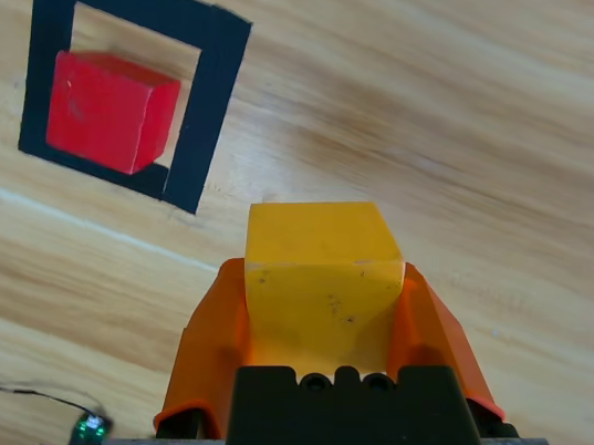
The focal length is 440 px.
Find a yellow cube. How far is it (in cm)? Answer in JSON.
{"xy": [323, 272], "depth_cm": 11.4}
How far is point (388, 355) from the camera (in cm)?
13.0
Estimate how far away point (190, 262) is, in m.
0.26
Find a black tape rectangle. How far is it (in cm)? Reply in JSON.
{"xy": [208, 106], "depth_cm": 21.7}
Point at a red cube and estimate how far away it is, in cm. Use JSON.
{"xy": [110, 111], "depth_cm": 18.2}
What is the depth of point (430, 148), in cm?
21.7
